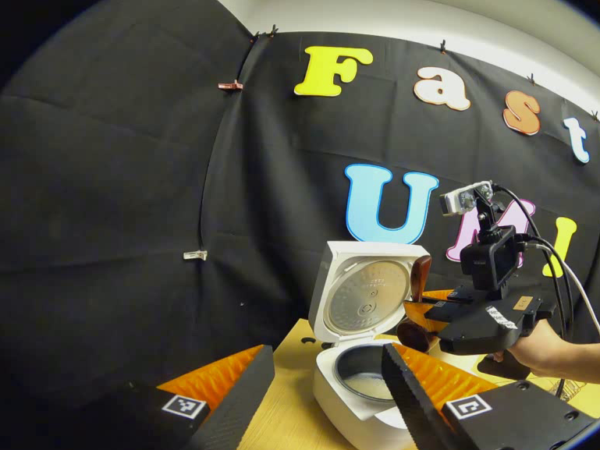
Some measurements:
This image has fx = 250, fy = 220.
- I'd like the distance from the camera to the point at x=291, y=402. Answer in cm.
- 41.1 cm
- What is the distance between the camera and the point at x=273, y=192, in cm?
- 87.9 cm
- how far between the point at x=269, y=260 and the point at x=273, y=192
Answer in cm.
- 28.9 cm
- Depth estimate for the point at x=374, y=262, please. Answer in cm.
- 42.3 cm
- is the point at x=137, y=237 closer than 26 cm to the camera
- No
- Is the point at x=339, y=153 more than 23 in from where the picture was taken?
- Yes
